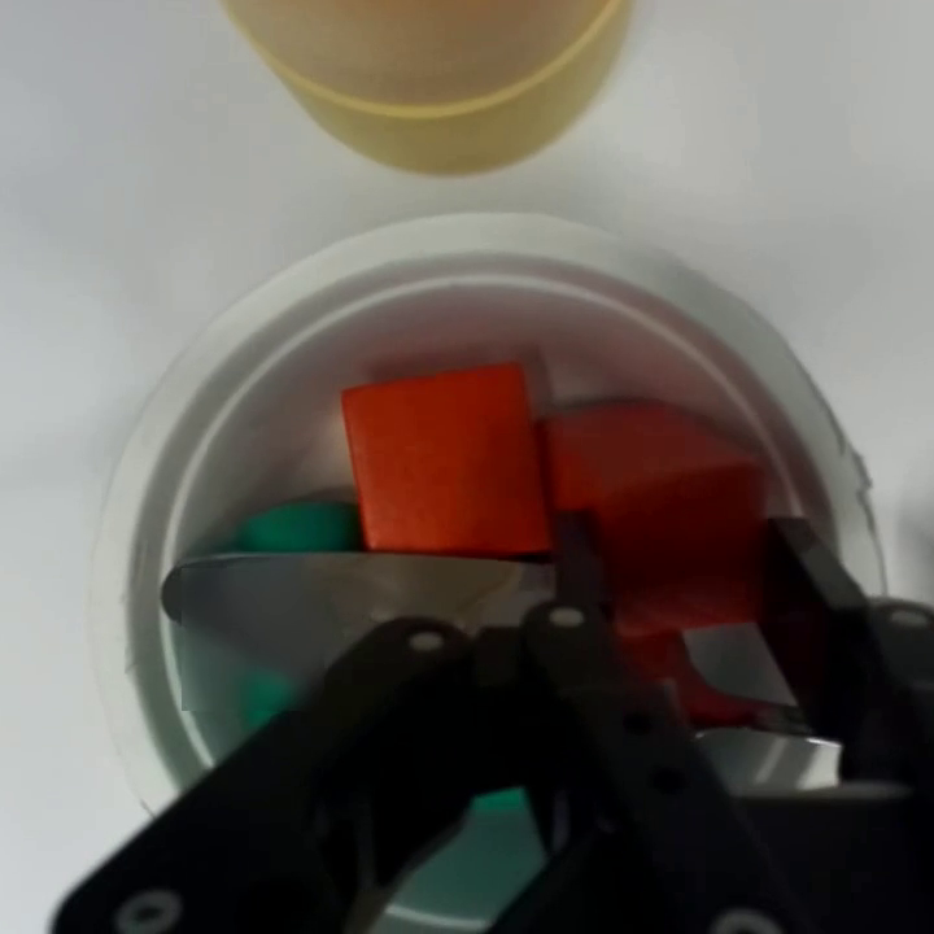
How wide does the hand have to open to take the orange block @ (443,443)? I need it in mm. Answer: 38
closer one? the red block @ (668,484) / the white bowl @ (466,289) Answer: red block
If I'm looking through this camera, how far away is the orange block @ (443,443)? I need it in mm. Answer: 194
